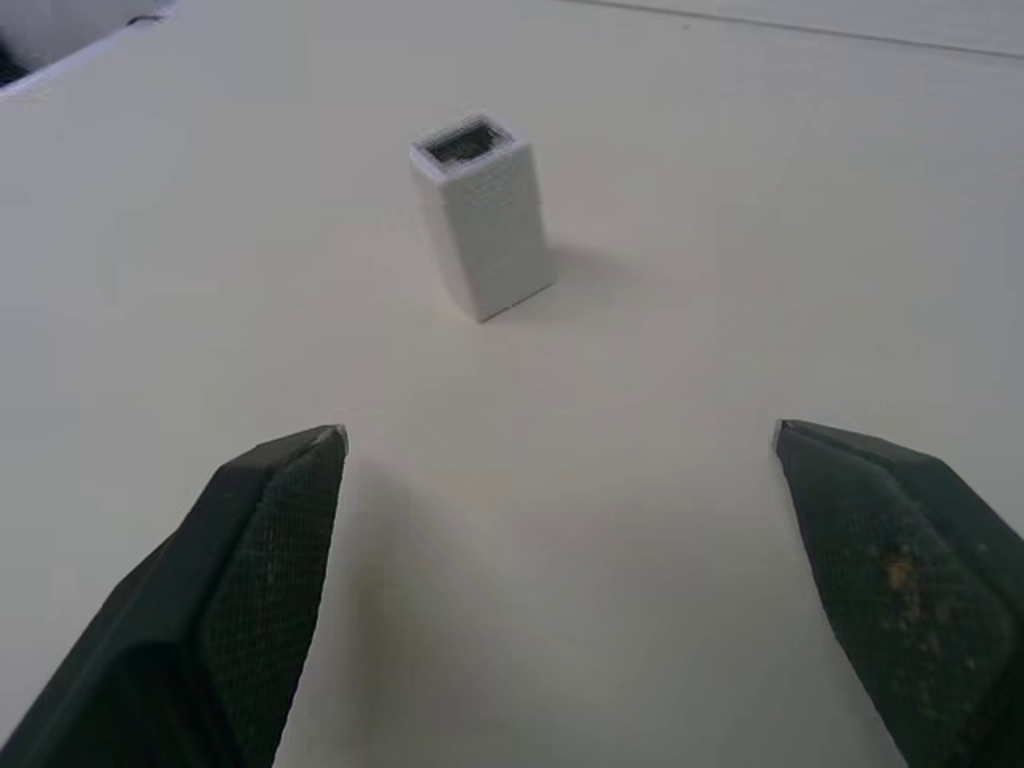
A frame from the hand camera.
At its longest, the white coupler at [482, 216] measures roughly 3.7 cm.
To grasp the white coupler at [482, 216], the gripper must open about 2.2 cm.
